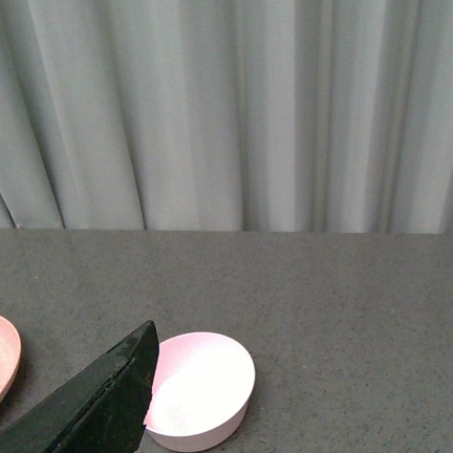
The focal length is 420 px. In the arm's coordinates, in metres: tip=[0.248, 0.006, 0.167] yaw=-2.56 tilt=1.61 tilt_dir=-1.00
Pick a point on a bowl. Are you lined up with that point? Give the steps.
Bowl: pixel (200, 388)
Spot straight below the gripper: below the image
Error right in the image ≈ -0.104 m
Error up in the image ≈ 0.238 m
Image right, in the arm's axes = (cos(yaw), sin(yaw)) = (cos(-2.56), sin(-2.56)) = (-0.836, -0.549)
Image up, in the arm's axes = (-sin(yaw), cos(yaw)) = (0.549, -0.836)
Move = error right × image right + error up × image up = -0.104 × (-0.836, -0.549) + 0.238 × (0.549, -0.836) = (0.218, -0.142) m
New position = tip + move = (0.248, 0.006) + (0.218, -0.142) = (0.466, -0.136) m
Length of the move = √(0.218² + (-0.142)²) = 0.260 m
Lined up (within 0.02 m)? 0.260 ≥ 0.02, so no
